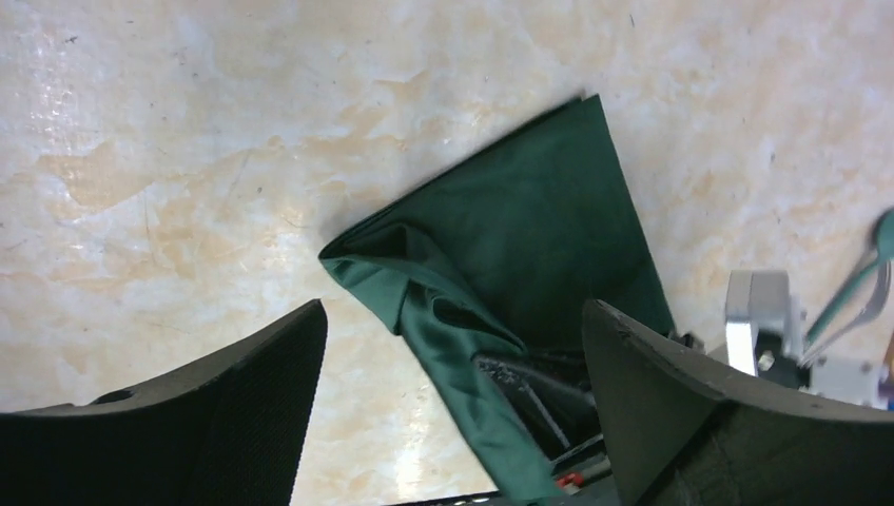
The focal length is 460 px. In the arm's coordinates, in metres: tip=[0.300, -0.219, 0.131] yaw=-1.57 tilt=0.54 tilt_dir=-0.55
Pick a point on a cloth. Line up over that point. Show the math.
Cloth: pixel (475, 264)
Going straight down, the gripper lands at: (390, 207)
Offset right in the image ≈ 0.051 m
Offset up in the image ≈ -0.041 m
Image right, in the arm's axes = (cos(yaw), sin(yaw)) = (cos(-1.57), sin(-1.57)) = (0.001, -1.000)
Image up, in the arm's axes = (-sin(yaw), cos(yaw)) = (1.000, 0.001)
Move = offset right * image right + offset up * image up = 0.051 * (0.001, -1.000) + (-0.041) * (1.000, 0.001) = (-0.041, -0.051) m
New position = tip + move = (0.300, -0.219) + (-0.041, -0.051) = (0.259, -0.270) m
Length of the move = sqrt((-0.041)^2 + (-0.051)^2) = 0.065 m
Already lined up (within 0.02 m)? 0.065 >= 0.02, so no
